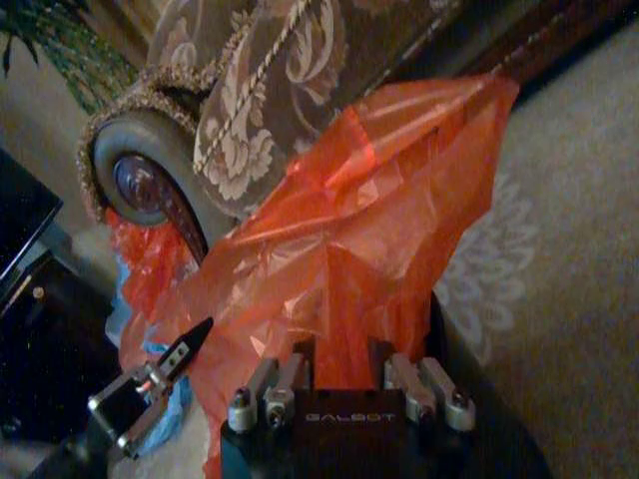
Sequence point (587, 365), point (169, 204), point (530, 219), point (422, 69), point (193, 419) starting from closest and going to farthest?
point (587, 365)
point (530, 219)
point (422, 69)
point (169, 204)
point (193, 419)

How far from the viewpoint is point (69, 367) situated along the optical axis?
1.91 metres

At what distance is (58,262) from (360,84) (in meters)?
2.20

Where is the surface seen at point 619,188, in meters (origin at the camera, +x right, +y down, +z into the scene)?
(0.454, -0.067, 0.492)

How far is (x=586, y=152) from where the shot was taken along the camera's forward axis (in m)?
0.56

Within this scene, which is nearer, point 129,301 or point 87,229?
point 129,301

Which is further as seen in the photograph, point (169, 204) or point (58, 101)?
point (58, 101)

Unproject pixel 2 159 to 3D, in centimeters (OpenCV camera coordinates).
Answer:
(-177.4, -36.4, 178.7)

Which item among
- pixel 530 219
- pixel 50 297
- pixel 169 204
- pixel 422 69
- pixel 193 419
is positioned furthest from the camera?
pixel 50 297

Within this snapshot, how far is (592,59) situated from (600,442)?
1.861 feet

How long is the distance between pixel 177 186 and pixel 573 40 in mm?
908

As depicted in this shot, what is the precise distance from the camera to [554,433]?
40.6cm

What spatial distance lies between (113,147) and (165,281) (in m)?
0.39

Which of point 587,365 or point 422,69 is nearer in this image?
point 587,365

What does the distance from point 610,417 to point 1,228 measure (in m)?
2.59

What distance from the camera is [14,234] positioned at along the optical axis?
1841mm

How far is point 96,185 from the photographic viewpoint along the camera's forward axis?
87.3 cm

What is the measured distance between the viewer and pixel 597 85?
0.60 meters

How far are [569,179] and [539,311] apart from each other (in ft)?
0.66

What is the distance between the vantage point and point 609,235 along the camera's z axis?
471mm

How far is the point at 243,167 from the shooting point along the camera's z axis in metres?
0.72

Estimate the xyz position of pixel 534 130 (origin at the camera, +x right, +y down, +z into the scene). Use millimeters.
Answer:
(436, -179, 661)

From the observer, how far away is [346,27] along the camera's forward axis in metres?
0.56
